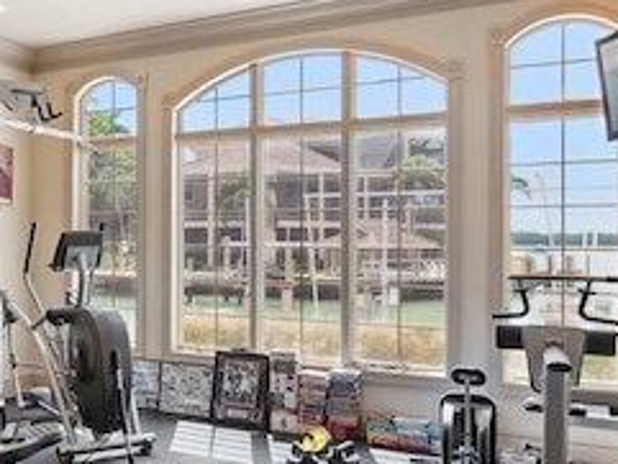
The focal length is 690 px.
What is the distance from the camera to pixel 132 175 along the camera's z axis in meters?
5.91

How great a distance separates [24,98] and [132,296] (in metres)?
3.40

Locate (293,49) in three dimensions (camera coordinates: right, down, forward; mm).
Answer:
(-176, -1388, 5485)

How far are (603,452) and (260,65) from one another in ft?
11.6

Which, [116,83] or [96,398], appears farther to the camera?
[116,83]

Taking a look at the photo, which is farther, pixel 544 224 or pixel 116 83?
pixel 116 83

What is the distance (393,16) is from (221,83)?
4.57ft

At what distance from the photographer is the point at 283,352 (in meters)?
5.41

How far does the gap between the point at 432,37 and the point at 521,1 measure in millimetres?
552

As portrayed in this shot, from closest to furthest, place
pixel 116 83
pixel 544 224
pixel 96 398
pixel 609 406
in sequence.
pixel 609 406
pixel 96 398
pixel 544 224
pixel 116 83

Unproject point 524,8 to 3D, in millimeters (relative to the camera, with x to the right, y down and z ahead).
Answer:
(1277, -1423, 5022)

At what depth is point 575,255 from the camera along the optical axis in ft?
16.4

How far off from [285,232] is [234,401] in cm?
137

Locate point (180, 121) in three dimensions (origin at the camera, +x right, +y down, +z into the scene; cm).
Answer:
(-111, -93, 581)

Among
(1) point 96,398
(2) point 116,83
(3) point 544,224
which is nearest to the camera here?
(1) point 96,398

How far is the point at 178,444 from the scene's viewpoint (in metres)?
4.67

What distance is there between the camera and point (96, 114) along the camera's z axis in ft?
19.7

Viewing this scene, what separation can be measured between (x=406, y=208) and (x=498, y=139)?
730mm

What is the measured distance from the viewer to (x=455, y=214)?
5.12 meters

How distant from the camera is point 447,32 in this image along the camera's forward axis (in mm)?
5171

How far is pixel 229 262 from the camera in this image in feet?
18.7

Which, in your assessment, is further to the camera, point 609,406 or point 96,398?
point 96,398

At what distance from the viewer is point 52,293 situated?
598 cm
